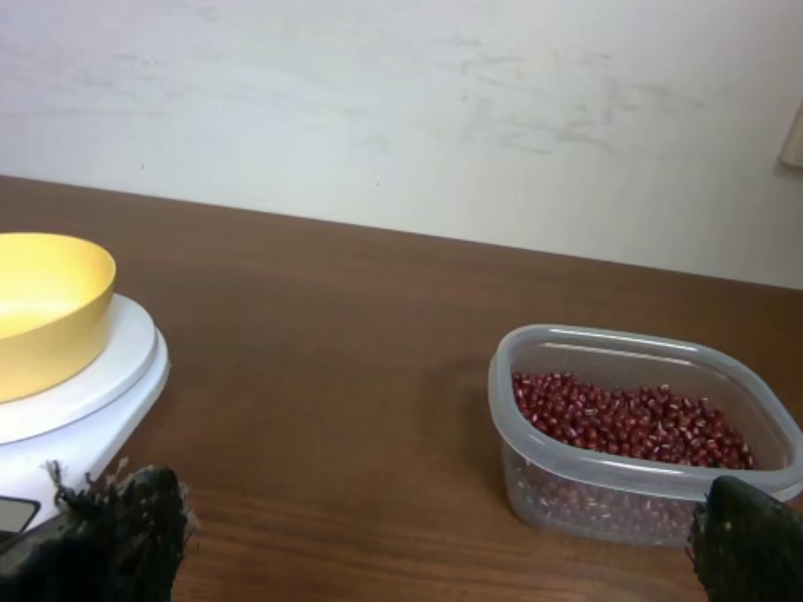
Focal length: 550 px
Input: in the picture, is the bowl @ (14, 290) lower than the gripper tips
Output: no
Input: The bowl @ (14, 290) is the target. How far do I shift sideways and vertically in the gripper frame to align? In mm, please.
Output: left: 265 and down: 59
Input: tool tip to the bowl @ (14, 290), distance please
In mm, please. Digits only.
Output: 354
